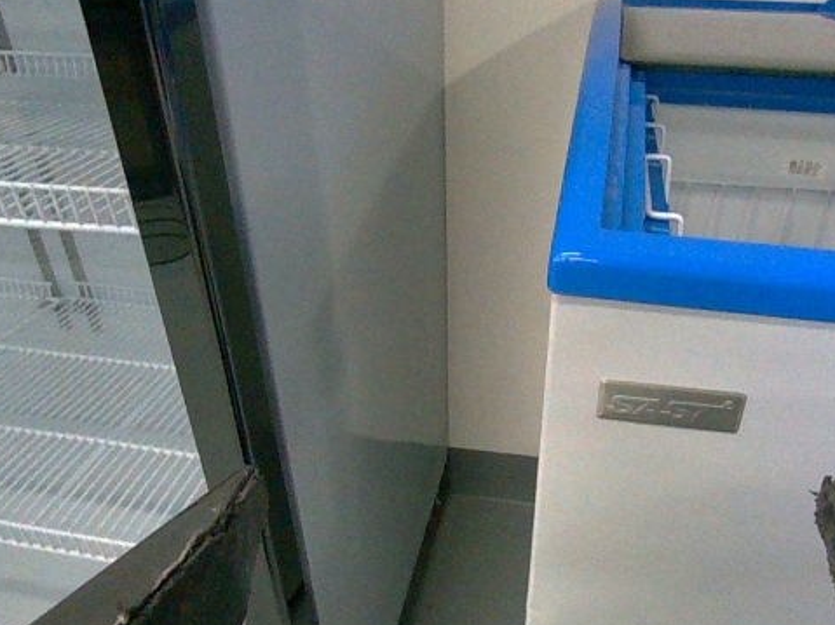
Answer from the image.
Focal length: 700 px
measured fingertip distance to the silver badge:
24.8 centimeters
